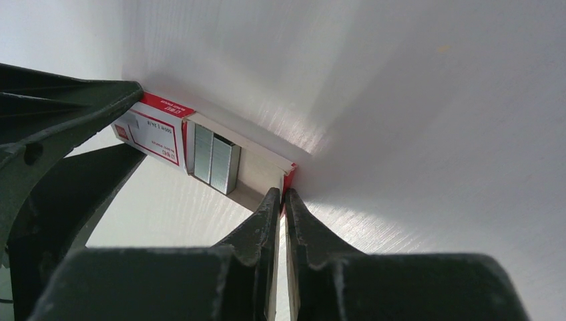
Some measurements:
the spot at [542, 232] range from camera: 0.10 m
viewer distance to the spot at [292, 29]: 0.11 m
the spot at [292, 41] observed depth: 0.11 m
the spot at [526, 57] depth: 0.08 m
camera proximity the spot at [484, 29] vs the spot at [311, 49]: the spot at [484, 29]
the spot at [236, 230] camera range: 0.09 m
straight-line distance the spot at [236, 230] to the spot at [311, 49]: 0.07 m
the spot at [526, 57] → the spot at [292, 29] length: 0.08 m
